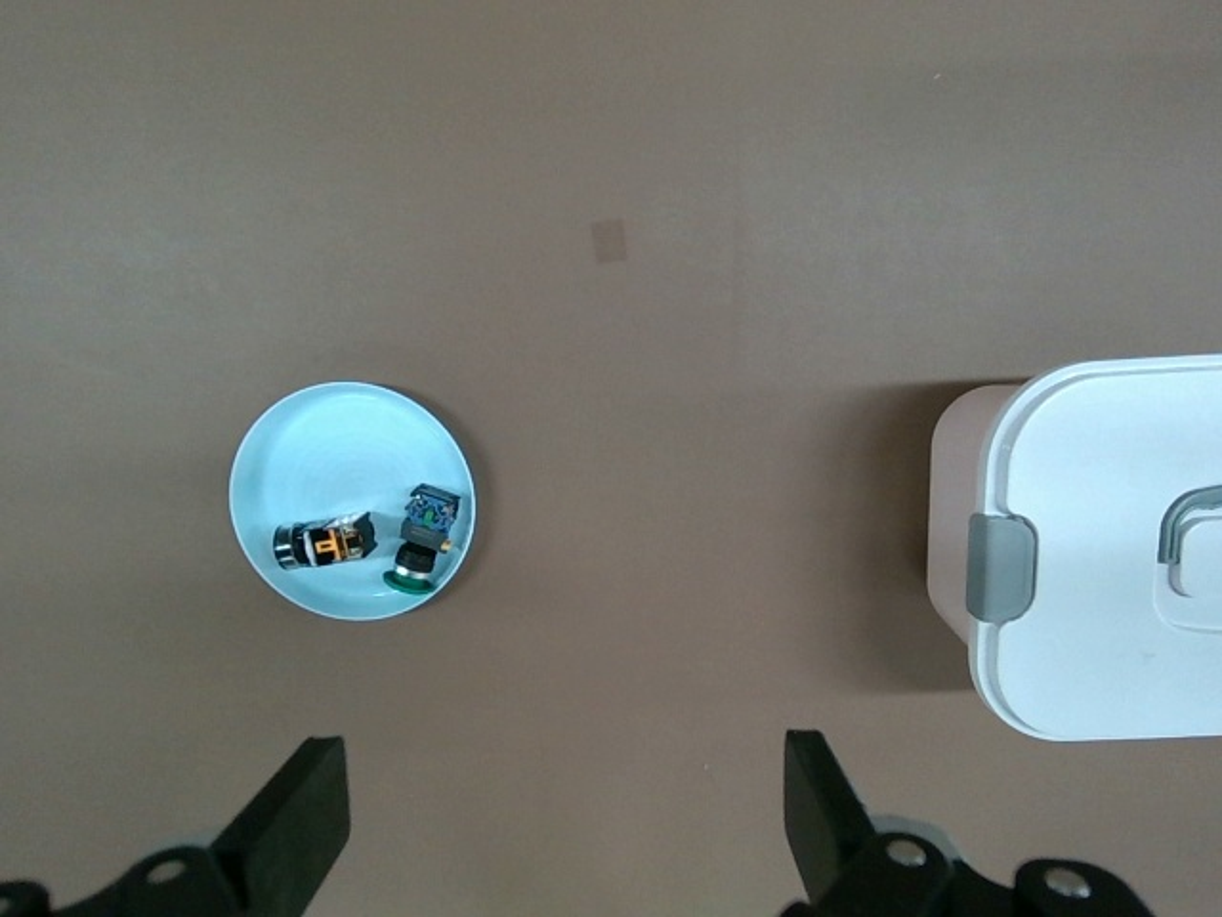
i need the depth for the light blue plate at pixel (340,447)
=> Around 563 mm.
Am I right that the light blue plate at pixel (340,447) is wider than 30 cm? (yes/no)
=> No.
